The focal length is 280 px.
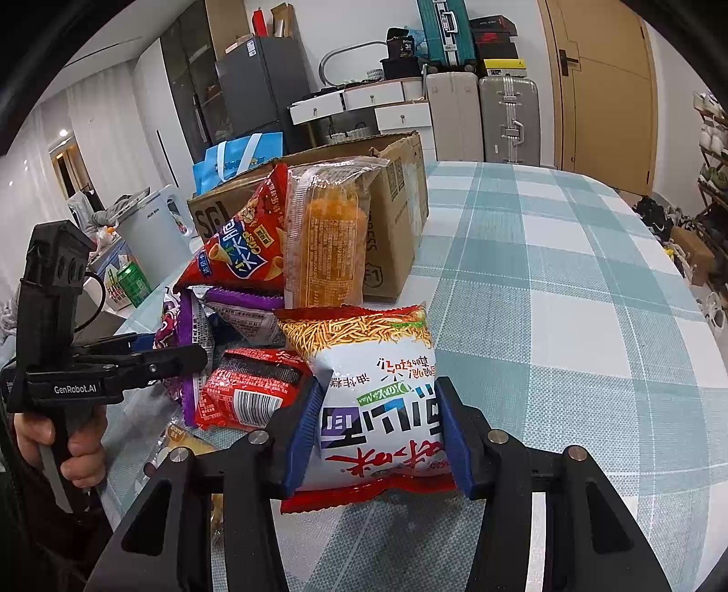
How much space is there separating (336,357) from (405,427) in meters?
0.039

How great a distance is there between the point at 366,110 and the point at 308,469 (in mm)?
2203

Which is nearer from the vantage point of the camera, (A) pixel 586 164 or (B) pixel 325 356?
(B) pixel 325 356

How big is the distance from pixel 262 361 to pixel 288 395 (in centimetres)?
3.3

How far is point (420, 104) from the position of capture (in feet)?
4.776

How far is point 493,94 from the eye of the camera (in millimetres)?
1212

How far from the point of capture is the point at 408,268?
245 millimetres

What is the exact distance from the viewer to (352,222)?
5.64 inches

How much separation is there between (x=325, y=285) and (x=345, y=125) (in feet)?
7.292

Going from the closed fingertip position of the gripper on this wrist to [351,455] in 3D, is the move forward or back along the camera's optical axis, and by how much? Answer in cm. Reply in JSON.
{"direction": "back", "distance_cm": 3.5}

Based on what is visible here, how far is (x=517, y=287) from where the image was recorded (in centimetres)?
22.0

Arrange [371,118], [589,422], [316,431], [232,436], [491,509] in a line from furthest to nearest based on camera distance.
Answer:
[371,118] → [232,436] → [589,422] → [316,431] → [491,509]

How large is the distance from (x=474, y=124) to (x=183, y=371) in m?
1.945

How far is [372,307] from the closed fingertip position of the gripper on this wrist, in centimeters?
11.0

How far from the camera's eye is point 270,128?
1.832 metres

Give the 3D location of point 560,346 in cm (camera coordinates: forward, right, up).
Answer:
(16.7, 13.0, -2.3)

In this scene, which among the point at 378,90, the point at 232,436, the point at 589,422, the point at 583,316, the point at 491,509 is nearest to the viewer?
the point at 491,509

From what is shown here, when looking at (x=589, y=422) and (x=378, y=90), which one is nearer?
(x=589, y=422)

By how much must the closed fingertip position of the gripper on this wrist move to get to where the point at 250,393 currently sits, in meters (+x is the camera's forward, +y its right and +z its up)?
(0.020, -0.077, -0.011)

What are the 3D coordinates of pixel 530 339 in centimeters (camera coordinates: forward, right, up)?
(17.7, 10.9, -1.9)

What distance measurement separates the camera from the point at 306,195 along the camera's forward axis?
139 mm

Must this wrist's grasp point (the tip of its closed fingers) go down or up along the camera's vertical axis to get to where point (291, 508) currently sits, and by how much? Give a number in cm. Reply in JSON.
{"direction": "down", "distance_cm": 4.7}

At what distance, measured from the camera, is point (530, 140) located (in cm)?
132.4

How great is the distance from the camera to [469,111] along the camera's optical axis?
1368mm

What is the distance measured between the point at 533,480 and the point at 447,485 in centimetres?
4.9

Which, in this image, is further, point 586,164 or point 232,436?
point 586,164

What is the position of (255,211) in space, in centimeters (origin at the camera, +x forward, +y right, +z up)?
(16.1, -7.9, 6.6)
